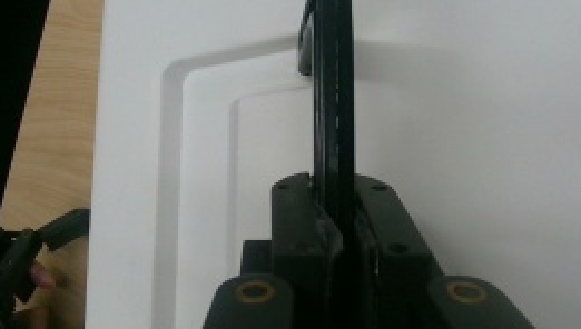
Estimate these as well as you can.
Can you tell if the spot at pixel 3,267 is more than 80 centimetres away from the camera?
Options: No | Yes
No
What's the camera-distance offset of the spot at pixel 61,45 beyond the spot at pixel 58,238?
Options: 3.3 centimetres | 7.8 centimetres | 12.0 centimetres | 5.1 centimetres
7.8 centimetres
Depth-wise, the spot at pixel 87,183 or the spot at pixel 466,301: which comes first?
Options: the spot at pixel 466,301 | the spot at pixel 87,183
the spot at pixel 466,301
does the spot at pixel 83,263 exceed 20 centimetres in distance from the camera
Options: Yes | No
Yes
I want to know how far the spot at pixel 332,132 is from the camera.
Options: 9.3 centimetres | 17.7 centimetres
9.3 centimetres
